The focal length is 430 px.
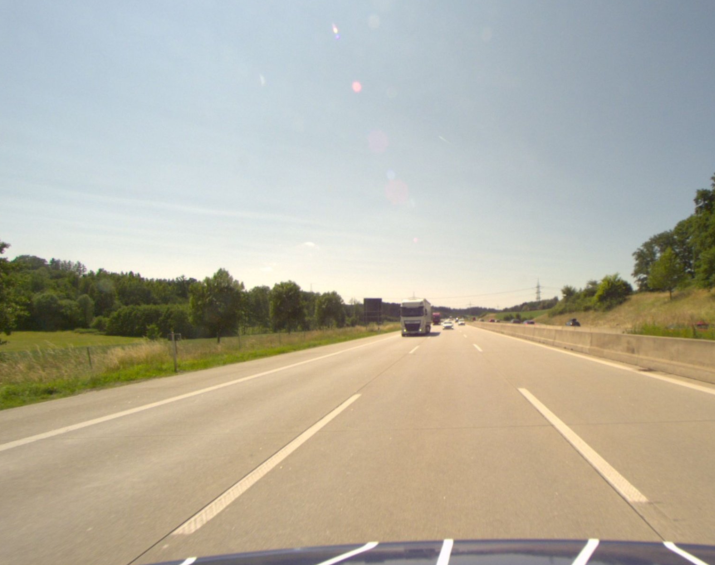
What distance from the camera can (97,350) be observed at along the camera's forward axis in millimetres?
19052

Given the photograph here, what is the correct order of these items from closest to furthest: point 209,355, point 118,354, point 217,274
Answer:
point 118,354, point 209,355, point 217,274

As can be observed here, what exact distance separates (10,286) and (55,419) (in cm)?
1712

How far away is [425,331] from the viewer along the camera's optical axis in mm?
43730

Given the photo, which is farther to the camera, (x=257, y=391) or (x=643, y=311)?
(x=643, y=311)

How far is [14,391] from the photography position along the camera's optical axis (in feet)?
42.7

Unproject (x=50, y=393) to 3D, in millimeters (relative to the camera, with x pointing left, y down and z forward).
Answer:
(8041, 3128, 13512)

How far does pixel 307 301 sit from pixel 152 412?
163ft

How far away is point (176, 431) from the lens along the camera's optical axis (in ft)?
24.7

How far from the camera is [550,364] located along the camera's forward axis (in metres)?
13.7

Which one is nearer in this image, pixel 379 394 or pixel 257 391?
pixel 379 394

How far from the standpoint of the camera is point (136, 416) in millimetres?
9434

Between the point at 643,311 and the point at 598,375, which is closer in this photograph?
the point at 598,375

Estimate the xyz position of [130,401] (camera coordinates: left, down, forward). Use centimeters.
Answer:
(504, 282, 1106)

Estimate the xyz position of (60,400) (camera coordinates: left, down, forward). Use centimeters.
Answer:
(692, 293, 1196)

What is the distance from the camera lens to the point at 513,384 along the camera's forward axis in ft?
32.8

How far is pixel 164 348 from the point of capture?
21.8 m

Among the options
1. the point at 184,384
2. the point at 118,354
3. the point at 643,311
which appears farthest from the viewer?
the point at 643,311

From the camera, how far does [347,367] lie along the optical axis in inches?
640

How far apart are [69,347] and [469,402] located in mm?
15706

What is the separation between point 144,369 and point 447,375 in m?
11.0

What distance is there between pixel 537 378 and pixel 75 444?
963 cm

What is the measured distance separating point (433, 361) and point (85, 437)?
1168cm
